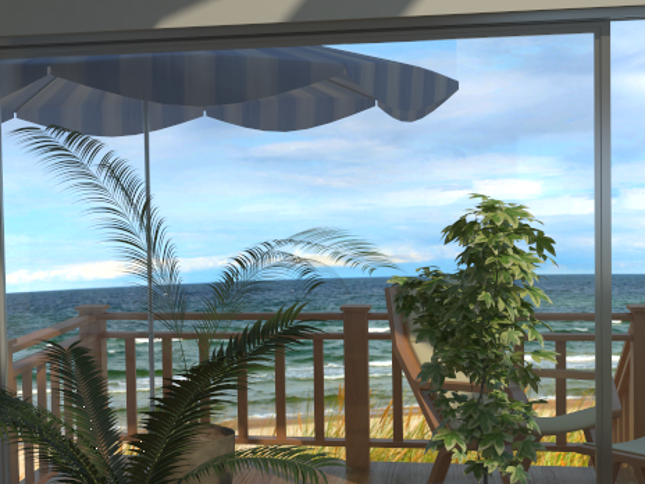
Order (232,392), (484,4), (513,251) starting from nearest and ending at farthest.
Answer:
(513,251)
(484,4)
(232,392)

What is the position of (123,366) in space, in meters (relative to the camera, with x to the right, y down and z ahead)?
(-0.73, 0.45, 4.45)

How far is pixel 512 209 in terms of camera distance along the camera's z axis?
342 cm

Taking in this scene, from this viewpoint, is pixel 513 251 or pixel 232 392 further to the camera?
pixel 232 392

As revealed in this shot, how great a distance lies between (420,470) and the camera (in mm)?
4364

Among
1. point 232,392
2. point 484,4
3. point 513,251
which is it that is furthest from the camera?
point 232,392

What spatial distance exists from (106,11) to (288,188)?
35.1 inches

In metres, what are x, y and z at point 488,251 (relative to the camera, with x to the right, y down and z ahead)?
(0.49, 0.03, 3.74)

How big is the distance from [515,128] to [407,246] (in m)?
0.54

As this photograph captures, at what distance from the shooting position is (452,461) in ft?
14.3

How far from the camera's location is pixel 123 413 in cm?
446

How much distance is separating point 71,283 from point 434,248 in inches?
51.8

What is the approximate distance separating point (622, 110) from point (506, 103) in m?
6.67

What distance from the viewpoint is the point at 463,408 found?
3.66m

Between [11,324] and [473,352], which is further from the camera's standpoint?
[11,324]

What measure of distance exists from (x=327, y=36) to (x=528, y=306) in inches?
48.8

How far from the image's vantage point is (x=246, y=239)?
14.4ft

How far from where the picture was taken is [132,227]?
4424 millimetres

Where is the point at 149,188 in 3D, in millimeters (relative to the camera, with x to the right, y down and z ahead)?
(-624, -193, 4413)

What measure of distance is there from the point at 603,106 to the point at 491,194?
18.2 inches

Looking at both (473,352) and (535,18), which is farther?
(535,18)

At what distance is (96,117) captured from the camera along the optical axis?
442cm

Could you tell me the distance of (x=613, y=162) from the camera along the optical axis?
35.0 feet
